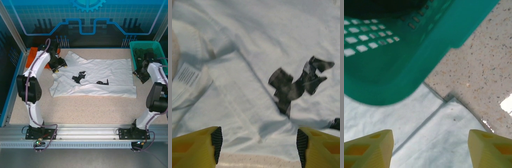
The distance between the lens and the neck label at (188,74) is 0.201 m.
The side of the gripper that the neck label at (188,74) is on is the left.
